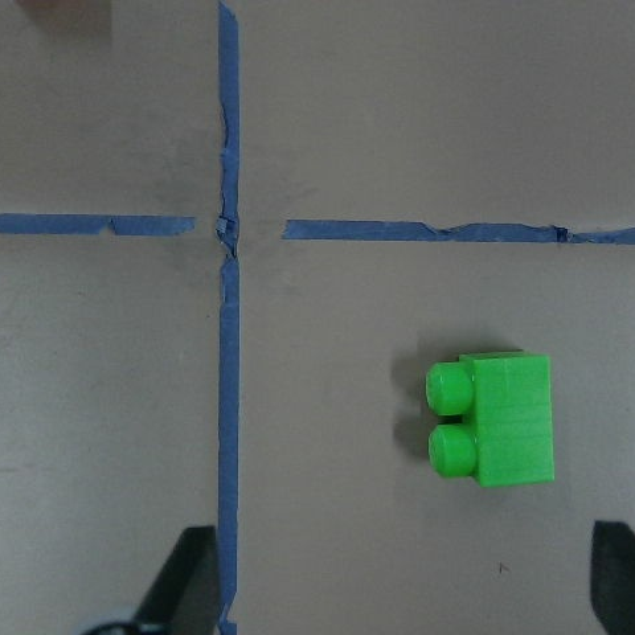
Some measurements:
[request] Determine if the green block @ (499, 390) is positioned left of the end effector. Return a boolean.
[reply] false
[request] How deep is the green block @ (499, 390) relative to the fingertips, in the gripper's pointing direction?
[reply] About 13.9 cm, forward only.
